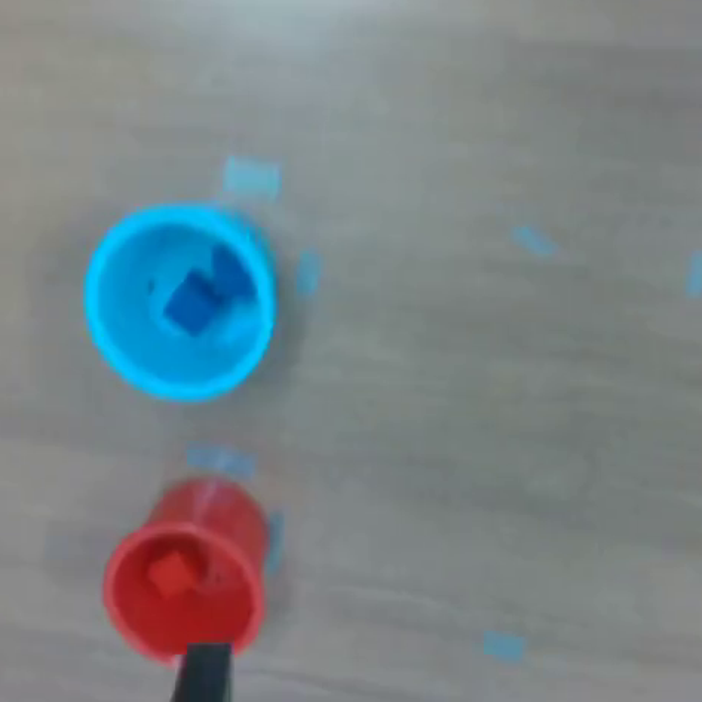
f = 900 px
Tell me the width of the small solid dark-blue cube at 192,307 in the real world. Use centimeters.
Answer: 2.6 cm.
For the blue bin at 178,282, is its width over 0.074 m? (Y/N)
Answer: Y.
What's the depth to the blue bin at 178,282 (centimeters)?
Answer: 53.7 cm.
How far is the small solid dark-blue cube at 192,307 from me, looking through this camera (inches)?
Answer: 20.1 in.
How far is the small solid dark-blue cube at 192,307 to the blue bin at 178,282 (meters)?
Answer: 0.034 m.
